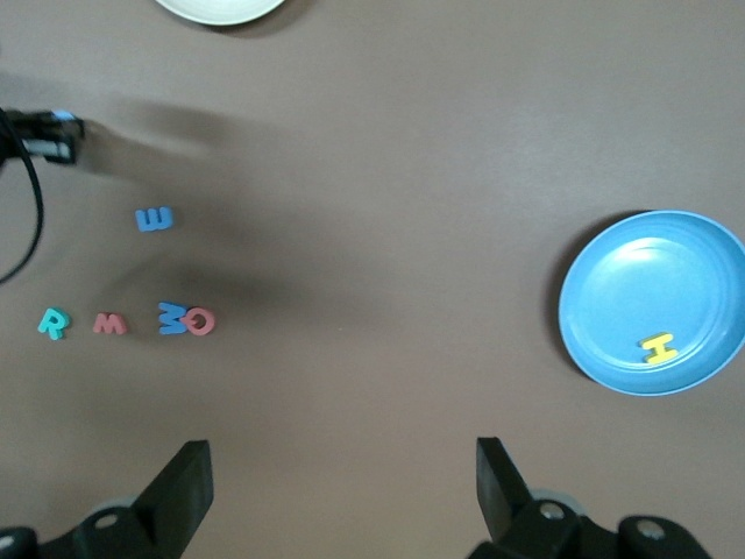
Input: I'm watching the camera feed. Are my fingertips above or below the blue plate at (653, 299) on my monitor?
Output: Below
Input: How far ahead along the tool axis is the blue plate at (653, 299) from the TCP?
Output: 12.3 in
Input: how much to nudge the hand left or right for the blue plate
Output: Right by 12.2 in
